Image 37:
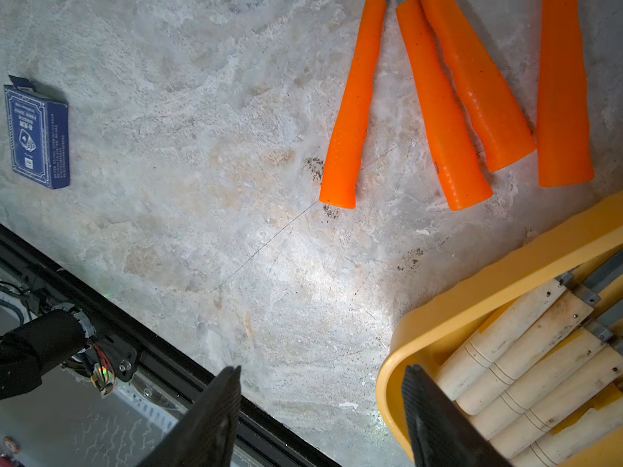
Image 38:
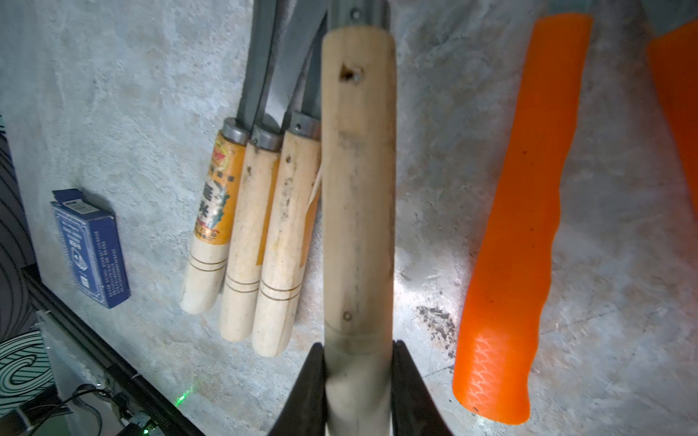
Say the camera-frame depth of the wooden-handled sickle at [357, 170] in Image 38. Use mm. approx. 62 mm
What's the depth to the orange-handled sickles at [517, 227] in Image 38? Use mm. approx. 91 mm
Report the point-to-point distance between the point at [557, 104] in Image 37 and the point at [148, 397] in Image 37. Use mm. approx. 545 mm
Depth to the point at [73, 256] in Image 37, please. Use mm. approx. 355 mm
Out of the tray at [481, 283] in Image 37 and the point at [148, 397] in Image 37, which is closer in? the tray at [481, 283] in Image 37
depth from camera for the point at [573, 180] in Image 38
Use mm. approx. 91 mm
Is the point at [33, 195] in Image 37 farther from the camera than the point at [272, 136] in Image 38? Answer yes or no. yes
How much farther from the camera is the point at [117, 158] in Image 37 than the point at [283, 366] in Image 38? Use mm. 103 mm
